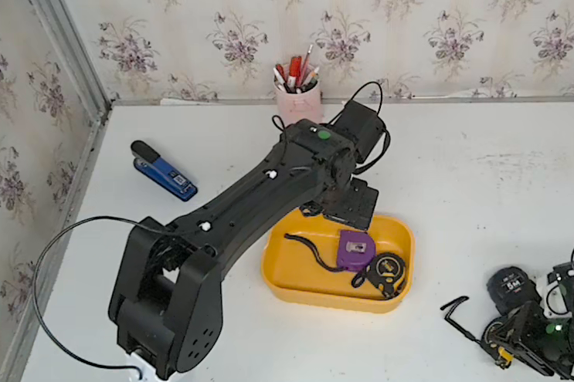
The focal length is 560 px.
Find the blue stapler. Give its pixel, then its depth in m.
(151, 165), 1.082 m
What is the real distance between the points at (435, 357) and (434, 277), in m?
0.14
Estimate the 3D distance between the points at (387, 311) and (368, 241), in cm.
12.6
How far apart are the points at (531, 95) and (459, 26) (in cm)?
25.8
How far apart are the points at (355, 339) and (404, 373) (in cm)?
10.0
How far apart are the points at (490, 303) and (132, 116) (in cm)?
83.7
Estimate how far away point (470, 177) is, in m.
1.11
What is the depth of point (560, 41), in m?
1.17
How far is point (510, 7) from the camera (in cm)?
110.9
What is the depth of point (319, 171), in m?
0.62
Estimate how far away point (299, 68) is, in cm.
114.2
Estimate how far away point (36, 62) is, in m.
1.04
